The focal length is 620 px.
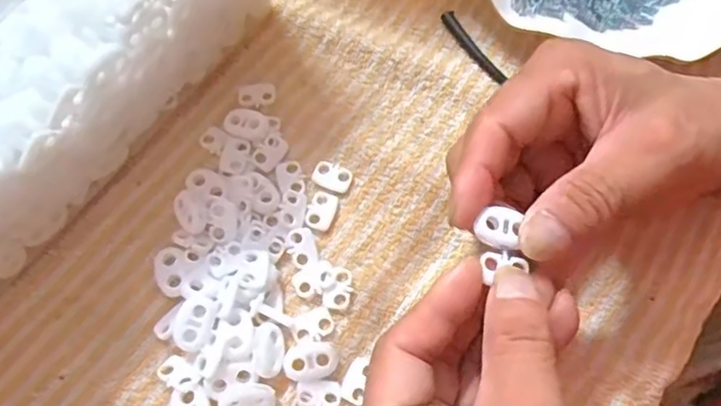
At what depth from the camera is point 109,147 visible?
26.5 cm

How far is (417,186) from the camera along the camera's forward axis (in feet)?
0.972

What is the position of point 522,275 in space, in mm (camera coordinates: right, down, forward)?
(57, 26, 218)

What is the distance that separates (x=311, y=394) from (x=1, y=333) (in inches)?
5.23

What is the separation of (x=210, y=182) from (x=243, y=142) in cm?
2.6

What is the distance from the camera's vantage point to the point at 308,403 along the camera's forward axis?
25.3 centimetres

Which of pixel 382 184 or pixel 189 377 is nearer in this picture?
pixel 189 377

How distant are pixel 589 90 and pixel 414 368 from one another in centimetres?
12.1

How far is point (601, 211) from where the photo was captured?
0.219m

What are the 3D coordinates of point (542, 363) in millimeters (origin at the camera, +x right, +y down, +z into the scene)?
(55, 49, 188)

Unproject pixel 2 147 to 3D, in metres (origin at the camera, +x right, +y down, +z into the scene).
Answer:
(-0.124, -0.019, 0.215)

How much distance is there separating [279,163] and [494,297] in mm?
129

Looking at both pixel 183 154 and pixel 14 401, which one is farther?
pixel 183 154

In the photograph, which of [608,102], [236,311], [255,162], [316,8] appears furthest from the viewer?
[316,8]

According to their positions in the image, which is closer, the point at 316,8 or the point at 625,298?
the point at 625,298

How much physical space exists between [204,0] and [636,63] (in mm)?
172

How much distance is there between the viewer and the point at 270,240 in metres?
0.278

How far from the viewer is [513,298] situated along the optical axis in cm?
20.6

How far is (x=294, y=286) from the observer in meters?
0.275

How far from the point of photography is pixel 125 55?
0.763ft

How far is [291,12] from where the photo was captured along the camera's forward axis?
0.327 metres

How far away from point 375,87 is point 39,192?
0.163m

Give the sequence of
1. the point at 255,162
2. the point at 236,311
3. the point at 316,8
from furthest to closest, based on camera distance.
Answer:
the point at 316,8 → the point at 255,162 → the point at 236,311
